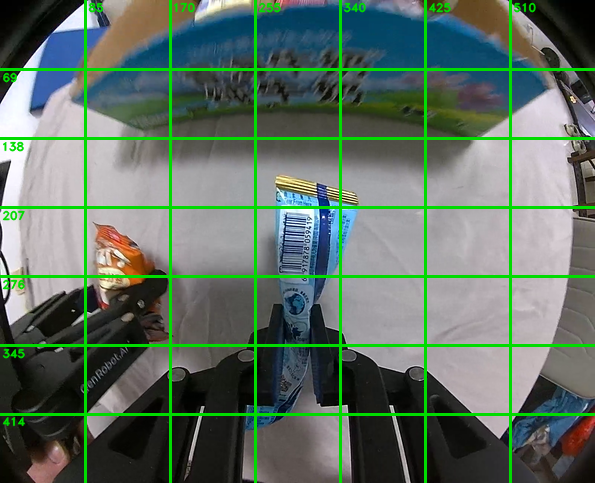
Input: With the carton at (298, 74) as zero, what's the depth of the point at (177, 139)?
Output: ~2.7 inches
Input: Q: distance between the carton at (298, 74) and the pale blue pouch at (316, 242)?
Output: ~4.3 inches
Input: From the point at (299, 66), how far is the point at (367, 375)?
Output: ~6.2 inches
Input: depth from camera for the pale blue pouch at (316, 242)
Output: ~3.6 inches
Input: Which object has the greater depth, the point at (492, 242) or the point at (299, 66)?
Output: the point at (492, 242)
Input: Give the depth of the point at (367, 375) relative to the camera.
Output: ~2.5 inches
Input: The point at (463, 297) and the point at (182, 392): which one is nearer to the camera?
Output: the point at (182, 392)
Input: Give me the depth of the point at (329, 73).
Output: ~4.2 inches
